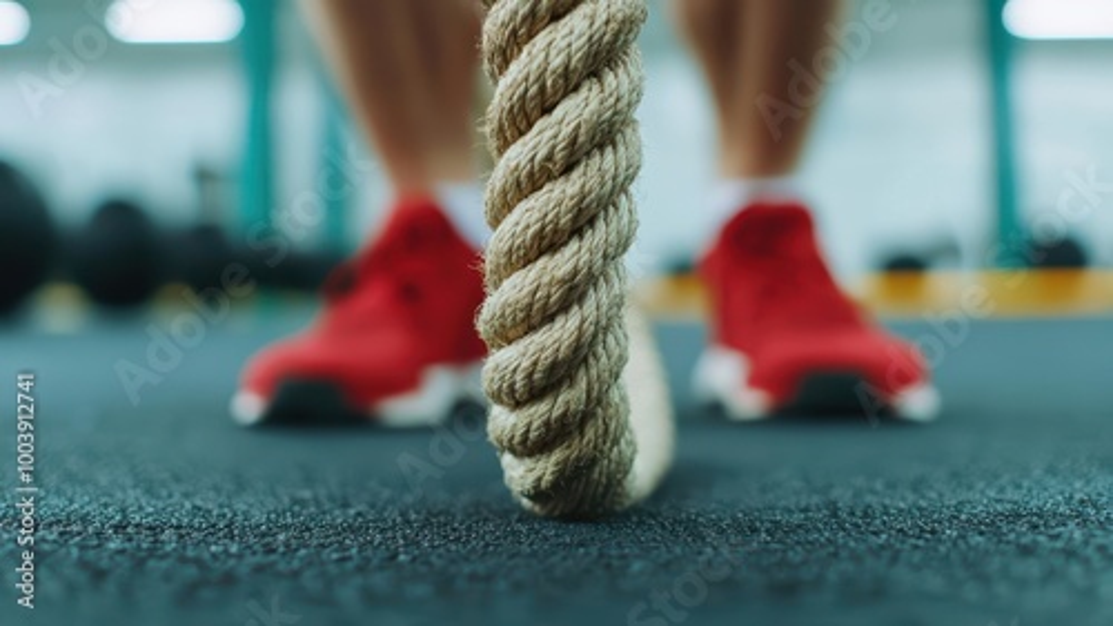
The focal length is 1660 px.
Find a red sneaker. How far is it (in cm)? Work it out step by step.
Location: (381, 333)
Edge pixels: (241, 422), (477, 252)
Apparent span = √((477 - 241)² + (422 - 252)²) = 291 px
Real span ≈ 21.2 cm
Depth = focal length · real span / apparent span = 1660 · 21.2 / 291 = 120.9 cm
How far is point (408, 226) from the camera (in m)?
1.24
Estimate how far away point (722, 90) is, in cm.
130.7
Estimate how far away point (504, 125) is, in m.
0.81
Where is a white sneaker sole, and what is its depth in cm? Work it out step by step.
Location: (390, 408)
Edge pixels: (230, 411), (481, 390)
Apparent span = √((481 - 230)² + (411 - 390)²) = 252 px
Real span ≈ 18.3 cm
Depth = focal length · real span / apparent span = 1660 · 18.3 / 252 = 120.5 cm
